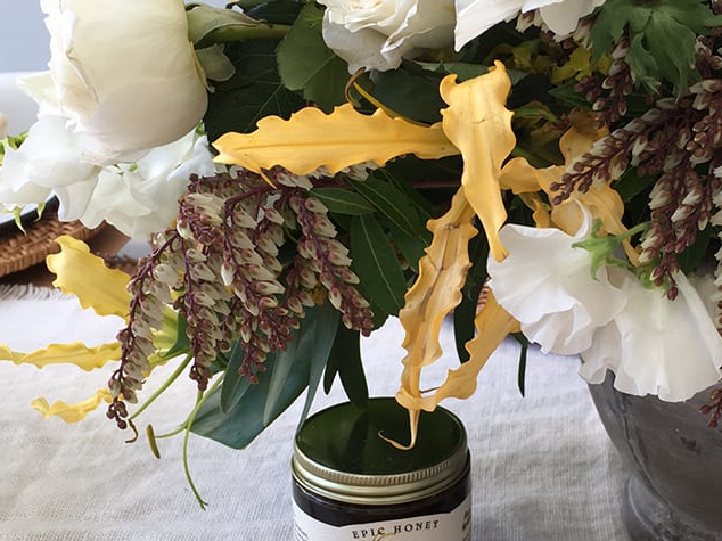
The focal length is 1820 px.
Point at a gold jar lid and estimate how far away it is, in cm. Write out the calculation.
Pixel: (374, 457)
Edges: (292, 457), (467, 452)
Span in the image = sqrt((467 - 292)**2 + (457 - 452)**2) = 175 px
Real span ~ 6.9 cm
Distance = focal length * real span / span in the image = 1820 * 6.9 / 175 = 71.8 cm
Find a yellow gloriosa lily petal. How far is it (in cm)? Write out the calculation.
Pixel: (331, 141)
Edges: (215, 146), (445, 137)
Span in the image = sqrt((445 - 215)**2 + (146 - 137)**2) = 230 px
Real span ~ 7.3 cm
Distance = focal length * real span / span in the image = 1820 * 7.3 / 230 = 57.8 cm
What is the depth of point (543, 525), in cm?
82.1
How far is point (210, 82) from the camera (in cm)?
63.2
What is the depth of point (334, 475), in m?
0.692
